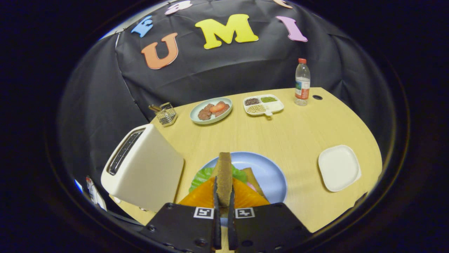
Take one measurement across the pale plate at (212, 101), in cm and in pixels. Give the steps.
Physical size ≈ 20.3 cm
Opposite edges: (190, 117), (232, 104)
Apparent size = √((232 − 190)² + (117 − 104)²) = 44 px
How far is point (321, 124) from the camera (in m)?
0.293
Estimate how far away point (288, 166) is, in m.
0.228
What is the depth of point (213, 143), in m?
0.353
